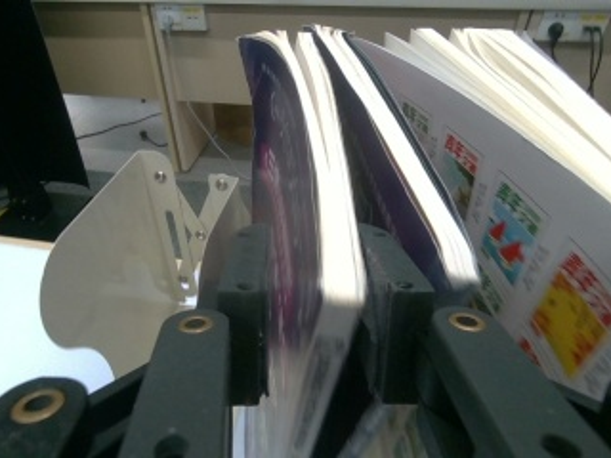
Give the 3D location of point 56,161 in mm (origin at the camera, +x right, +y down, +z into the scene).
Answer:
(-870, -237, 1377)

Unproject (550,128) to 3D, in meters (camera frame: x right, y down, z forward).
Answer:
(0.071, -0.029, 0.126)

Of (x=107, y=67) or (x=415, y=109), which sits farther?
(x=107, y=67)

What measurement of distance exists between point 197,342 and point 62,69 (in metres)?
1.846

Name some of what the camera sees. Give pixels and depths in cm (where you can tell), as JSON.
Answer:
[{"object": "purple-covered magazine", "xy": [296, 144]}, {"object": "cream bookend", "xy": [125, 258], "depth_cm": 28.7}]

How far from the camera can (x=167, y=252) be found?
1.153 ft

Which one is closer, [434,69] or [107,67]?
[434,69]

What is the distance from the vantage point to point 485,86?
0.150 metres

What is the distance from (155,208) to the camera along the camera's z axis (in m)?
0.322

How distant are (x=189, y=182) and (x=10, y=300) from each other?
1355 mm

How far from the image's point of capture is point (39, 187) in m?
1.412

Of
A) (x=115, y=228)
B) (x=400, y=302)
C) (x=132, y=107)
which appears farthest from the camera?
(x=132, y=107)

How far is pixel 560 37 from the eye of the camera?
1.261 meters

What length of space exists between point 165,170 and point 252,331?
0.258 m

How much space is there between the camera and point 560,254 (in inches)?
4.56

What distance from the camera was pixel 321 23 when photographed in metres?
1.337

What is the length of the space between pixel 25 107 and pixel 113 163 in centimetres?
57.3

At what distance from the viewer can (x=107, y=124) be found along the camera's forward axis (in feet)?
6.824
